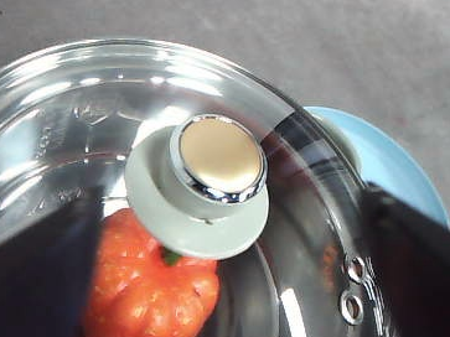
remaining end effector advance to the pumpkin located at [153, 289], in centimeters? About 11.8cm.
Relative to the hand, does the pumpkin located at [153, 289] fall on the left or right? Left.
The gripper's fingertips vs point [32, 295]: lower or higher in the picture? Higher.
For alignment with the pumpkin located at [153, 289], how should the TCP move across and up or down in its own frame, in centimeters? Left: 4.1cm; down: 12.4cm.
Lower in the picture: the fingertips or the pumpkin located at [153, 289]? The pumpkin located at [153, 289].
